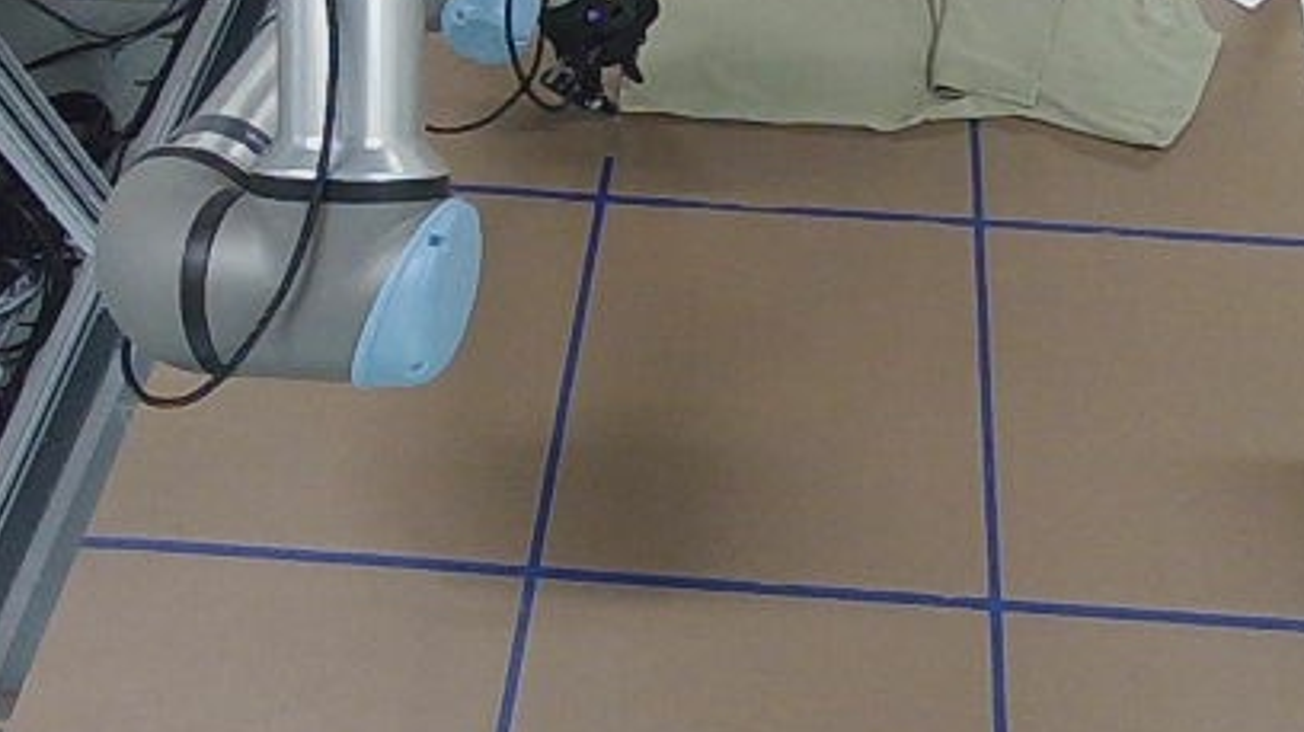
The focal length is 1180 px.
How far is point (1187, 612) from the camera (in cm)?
100.2
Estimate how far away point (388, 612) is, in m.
1.001
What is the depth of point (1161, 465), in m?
1.083
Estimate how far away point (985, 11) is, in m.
1.408
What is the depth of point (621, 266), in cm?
119.9
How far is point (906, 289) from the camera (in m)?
1.189
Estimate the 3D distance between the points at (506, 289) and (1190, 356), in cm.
67.8
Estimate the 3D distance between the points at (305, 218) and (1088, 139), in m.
0.889
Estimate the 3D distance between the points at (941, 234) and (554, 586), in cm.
52.1
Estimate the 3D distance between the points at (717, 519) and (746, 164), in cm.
40.1
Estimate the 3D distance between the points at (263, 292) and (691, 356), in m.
0.523
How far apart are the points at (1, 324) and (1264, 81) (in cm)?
197.3
